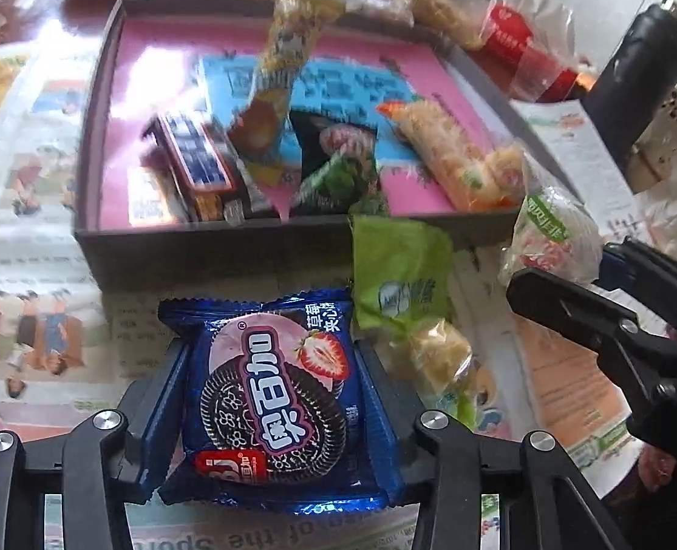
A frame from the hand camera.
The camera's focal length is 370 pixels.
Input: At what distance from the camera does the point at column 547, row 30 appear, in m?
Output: 0.426
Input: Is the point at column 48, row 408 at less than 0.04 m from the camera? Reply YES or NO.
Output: NO
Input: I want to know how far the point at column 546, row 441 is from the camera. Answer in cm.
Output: 7.3
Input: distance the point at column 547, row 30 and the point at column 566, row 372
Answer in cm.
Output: 52.3
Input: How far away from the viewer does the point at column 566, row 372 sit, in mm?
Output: 198
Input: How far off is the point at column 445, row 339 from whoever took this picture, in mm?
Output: 141
